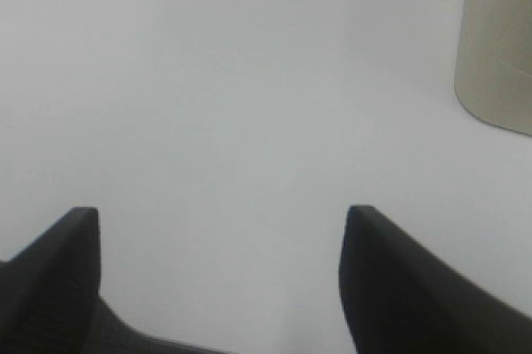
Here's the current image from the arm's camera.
1. Measure the gap from the fingertips to the beige container at (513, 7). Round it. Answer in a sentence.
That's about 11 inches.
